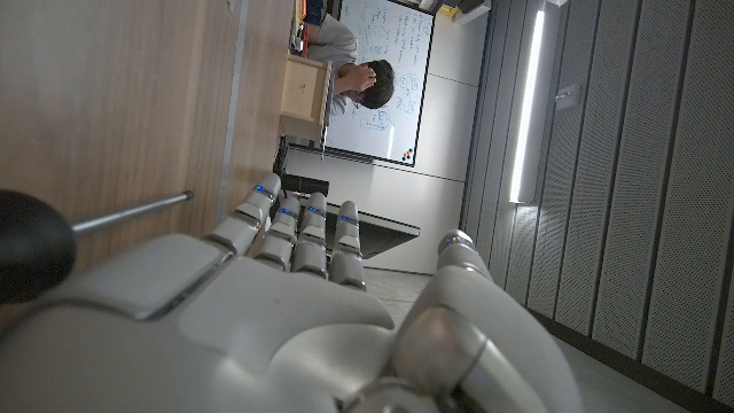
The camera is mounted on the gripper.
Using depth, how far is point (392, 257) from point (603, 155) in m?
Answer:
Approximately 1.56 metres.
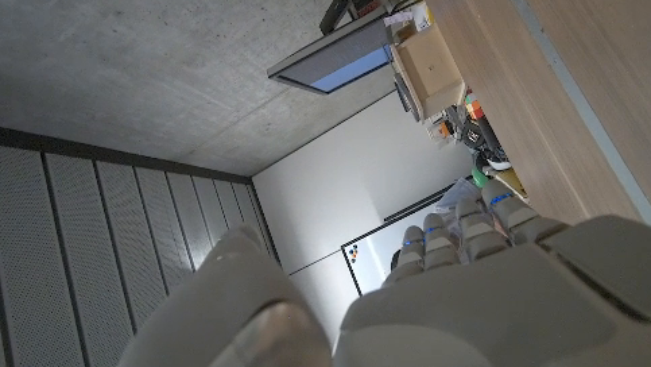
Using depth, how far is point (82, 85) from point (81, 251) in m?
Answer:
Approximately 0.63 metres.
